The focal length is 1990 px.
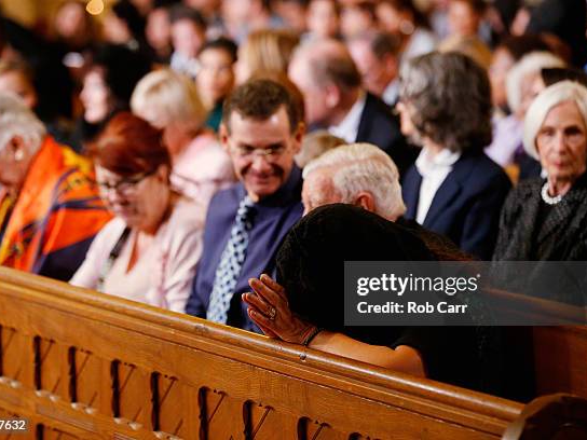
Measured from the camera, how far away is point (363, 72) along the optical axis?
12.3 m

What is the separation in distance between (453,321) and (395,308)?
0.16 meters

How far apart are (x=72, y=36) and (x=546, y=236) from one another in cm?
1160

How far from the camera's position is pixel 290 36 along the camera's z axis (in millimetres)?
11055

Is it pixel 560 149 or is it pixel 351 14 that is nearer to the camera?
pixel 560 149

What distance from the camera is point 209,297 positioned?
6608 millimetres

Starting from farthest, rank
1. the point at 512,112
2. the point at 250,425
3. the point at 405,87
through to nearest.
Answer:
the point at 512,112, the point at 405,87, the point at 250,425

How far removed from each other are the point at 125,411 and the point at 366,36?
686cm

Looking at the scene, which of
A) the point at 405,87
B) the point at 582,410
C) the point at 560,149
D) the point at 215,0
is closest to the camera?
the point at 582,410

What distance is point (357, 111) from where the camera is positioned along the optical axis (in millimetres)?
9314

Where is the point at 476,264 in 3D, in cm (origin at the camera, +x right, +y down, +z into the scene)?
(44, 11, 473)

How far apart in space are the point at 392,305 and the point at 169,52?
13103mm

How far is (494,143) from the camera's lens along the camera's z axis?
10.4 m

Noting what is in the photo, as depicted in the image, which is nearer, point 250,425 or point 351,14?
point 250,425

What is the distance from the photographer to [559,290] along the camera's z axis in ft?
19.6

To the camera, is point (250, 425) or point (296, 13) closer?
point (250, 425)

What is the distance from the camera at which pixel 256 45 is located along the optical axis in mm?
10827

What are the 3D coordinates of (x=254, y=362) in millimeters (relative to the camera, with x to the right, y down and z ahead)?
(-96, 349, 4847)

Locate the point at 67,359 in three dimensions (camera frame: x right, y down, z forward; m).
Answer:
(-0.68, 0.42, 5.97)

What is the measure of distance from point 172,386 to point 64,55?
1152cm

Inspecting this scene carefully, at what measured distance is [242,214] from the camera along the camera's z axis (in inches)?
259

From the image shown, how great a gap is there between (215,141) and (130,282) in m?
2.55

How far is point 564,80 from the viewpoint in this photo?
7.27m
